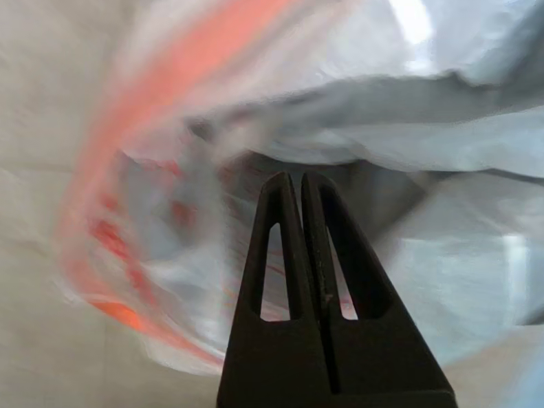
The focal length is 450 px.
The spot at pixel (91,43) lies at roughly 39.1 centimeters from the camera.
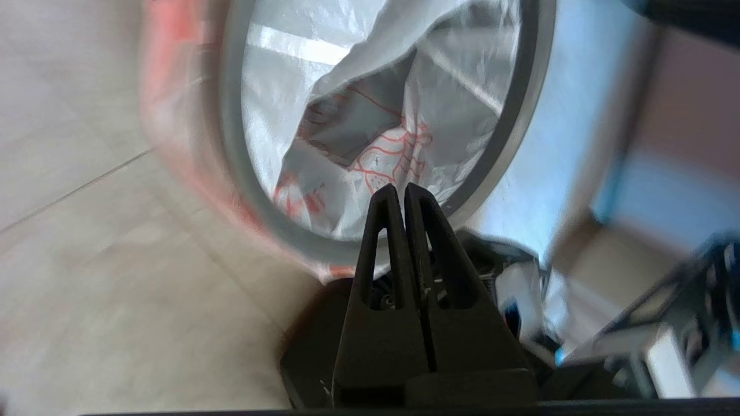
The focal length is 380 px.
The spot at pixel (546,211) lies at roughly 111.2 centimeters from the camera.
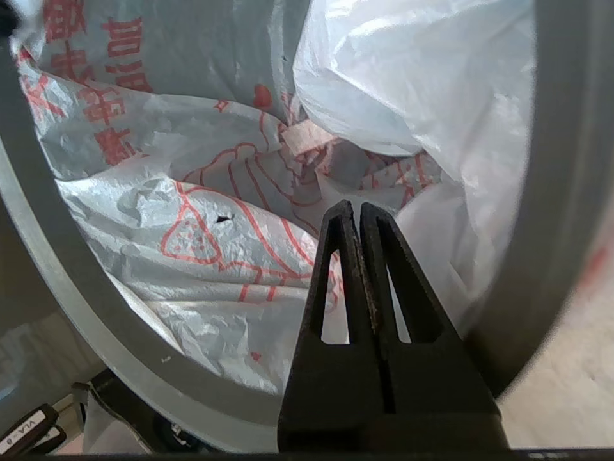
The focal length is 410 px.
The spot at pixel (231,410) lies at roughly 16.2 centimeters from the camera.
